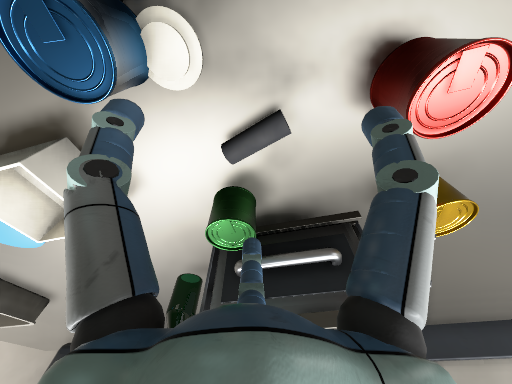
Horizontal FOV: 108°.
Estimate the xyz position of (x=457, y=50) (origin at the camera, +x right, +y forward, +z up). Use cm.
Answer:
(12.0, 11.1, 8.4)

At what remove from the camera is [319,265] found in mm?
240

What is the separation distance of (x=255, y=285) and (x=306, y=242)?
154mm

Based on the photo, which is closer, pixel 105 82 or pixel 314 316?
pixel 105 82

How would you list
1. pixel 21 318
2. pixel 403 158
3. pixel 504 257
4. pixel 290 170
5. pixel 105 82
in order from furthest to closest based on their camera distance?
1. pixel 21 318
2. pixel 504 257
3. pixel 290 170
4. pixel 105 82
5. pixel 403 158

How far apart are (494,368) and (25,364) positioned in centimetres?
406.3

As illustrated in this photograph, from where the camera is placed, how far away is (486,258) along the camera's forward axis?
369 mm

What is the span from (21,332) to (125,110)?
1156 mm

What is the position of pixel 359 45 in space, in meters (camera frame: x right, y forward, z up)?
(0.087, 0.156, 0.122)

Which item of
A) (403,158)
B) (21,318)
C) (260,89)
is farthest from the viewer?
(21,318)

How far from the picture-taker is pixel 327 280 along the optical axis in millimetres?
224

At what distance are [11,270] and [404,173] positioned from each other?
0.69m

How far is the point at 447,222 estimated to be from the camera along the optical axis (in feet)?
0.70

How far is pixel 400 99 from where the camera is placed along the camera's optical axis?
0.458 ft

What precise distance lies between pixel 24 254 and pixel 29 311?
21.9cm

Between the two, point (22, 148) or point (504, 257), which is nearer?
point (22, 148)

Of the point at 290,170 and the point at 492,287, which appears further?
the point at 492,287

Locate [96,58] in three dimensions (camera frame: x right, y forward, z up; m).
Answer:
(-0.099, 0.116, 0.083)

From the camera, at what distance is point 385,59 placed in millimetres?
160

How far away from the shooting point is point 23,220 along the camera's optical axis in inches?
9.08

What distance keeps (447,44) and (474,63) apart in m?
0.02

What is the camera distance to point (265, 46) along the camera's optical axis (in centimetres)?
15.6

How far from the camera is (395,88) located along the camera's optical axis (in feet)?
0.47
